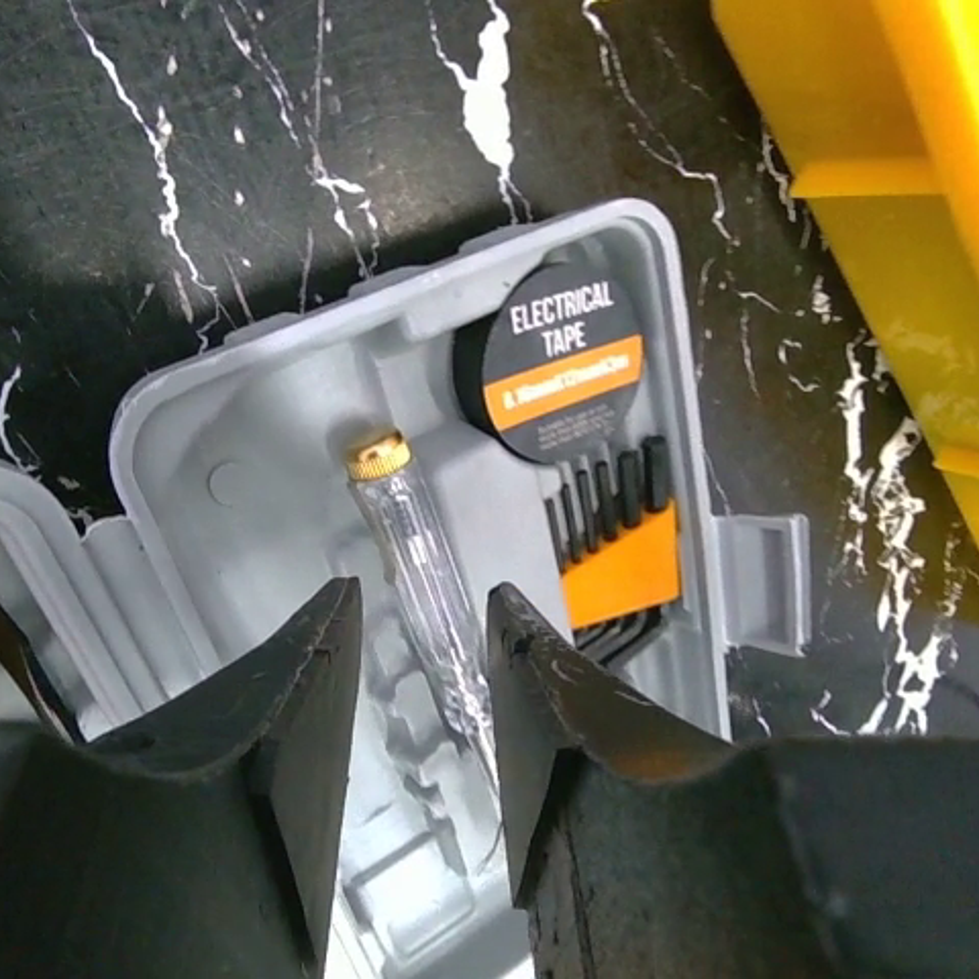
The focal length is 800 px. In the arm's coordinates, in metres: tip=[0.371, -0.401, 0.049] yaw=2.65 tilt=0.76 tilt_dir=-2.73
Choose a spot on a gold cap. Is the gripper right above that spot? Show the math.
Gold cap: pixel (380, 457)
Spot straight below the gripper: (369, 562)
Offset right in the image ≈ 0.000 m
Offset up in the image ≈ 0.024 m
Image right, in the arm's axes = (cos(yaw), sin(yaw)) = (cos(2.65), sin(2.65)) = (-0.882, 0.472)
Image up, in the arm's axes = (-sin(yaw), cos(yaw)) = (-0.472, -0.882)
Move = offset right × image right + offset up × image up = 0.000 × (-0.882, 0.472) + 0.024 × (-0.472, -0.882) = (-0.011, -0.021) m
Goal = tip + move = (0.371, -0.401) + (-0.011, -0.021) = (0.360, -0.422) m
Length of the move = √((-0.011)² + (-0.021)²) = 0.024 m
Lined up (within 0.02 m)? 0.024 ≥ 0.02, so no
